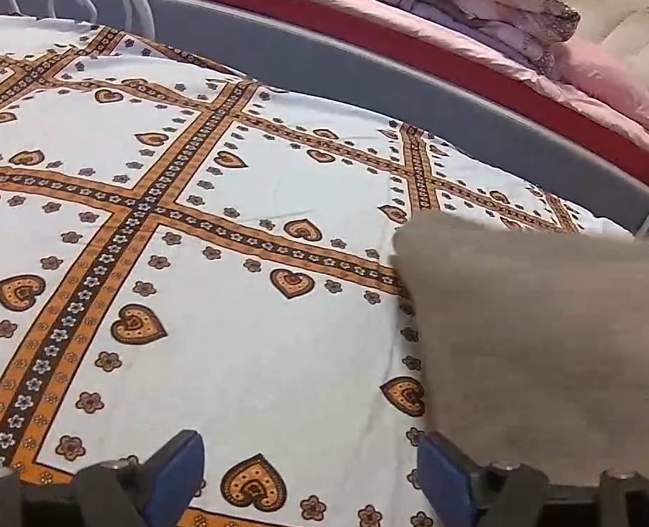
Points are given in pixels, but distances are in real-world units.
[INFO] the spot at pixel 560,73 to the spot at pixel 401,437 straight line: 136 centimeters
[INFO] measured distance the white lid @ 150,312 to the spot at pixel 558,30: not in this picture
[INFO] Euclidean distance the spot at pixel 647,28 to the spot at pixel 104,32: 194 centimeters
